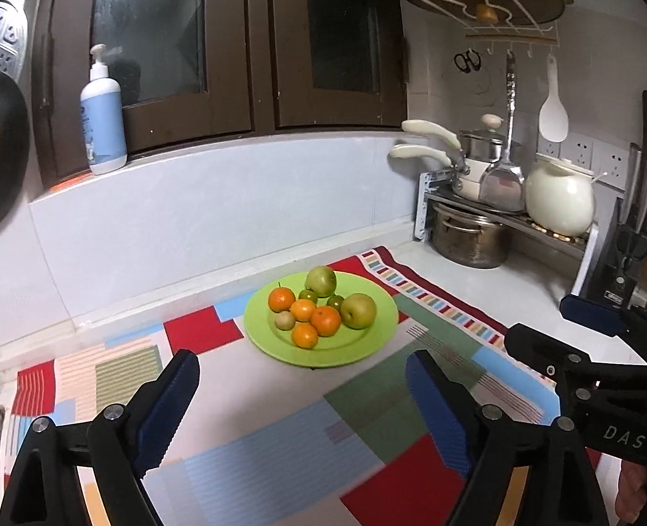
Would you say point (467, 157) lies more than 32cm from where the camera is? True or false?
true
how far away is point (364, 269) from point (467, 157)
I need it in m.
0.324m
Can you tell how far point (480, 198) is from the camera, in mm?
510mm
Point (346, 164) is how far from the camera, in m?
0.509m
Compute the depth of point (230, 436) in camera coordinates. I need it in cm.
24.8cm
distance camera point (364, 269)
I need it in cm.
54.5cm
